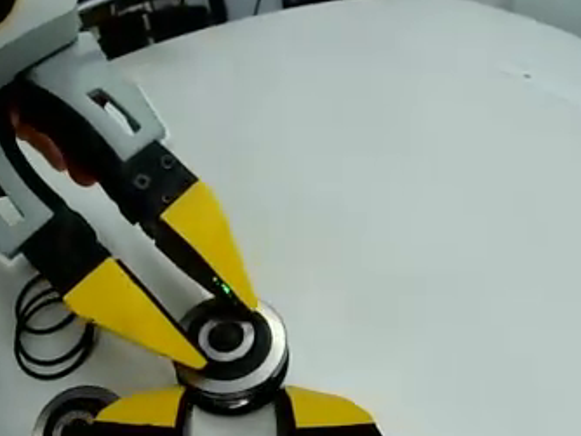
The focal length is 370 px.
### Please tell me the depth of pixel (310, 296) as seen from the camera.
16.0 centimetres.

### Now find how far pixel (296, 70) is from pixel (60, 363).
34.3 centimetres.

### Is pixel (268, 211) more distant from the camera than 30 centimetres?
No.

